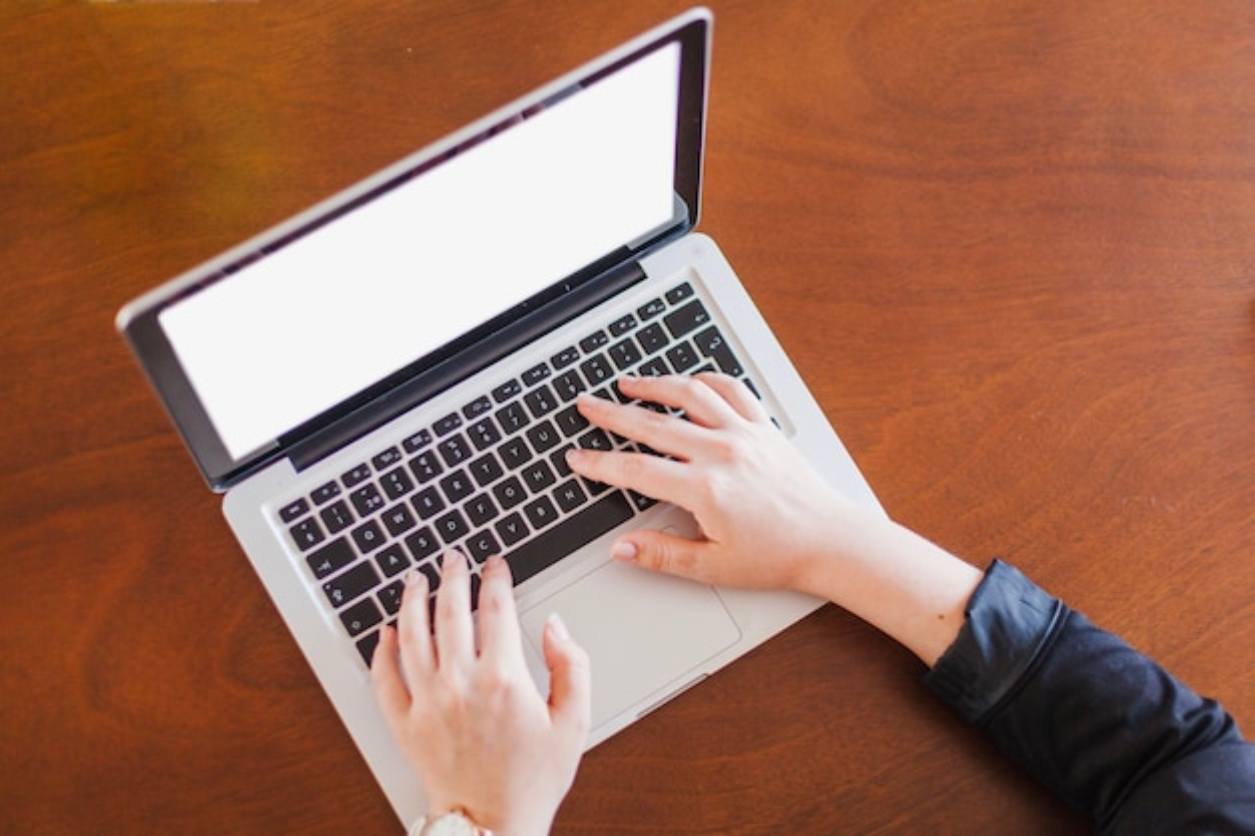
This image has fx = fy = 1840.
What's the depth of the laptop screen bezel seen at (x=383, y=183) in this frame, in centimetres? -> 90.2 cm
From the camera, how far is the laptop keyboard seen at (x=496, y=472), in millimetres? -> 1047 mm
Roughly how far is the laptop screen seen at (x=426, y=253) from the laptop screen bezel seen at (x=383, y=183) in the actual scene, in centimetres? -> 8.4 cm
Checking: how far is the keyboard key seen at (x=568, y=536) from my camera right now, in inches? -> 41.1 in
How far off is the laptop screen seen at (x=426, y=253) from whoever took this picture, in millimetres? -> 980 mm
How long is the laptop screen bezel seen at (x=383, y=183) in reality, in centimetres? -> 32.4 cm
